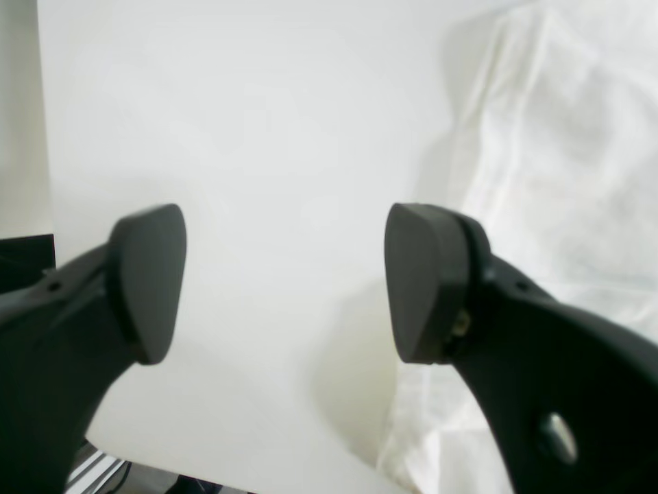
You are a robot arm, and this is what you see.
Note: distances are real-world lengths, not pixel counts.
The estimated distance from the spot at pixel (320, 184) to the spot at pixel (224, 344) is 0.123 m.
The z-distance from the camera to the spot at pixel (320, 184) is 0.218 m.
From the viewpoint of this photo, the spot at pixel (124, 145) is 0.247 m away.
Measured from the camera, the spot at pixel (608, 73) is 0.182 m away.
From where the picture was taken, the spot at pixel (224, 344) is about 0.244 m away.
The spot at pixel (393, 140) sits 0.207 m from the camera.
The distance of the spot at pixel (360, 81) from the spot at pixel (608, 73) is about 0.114 m.
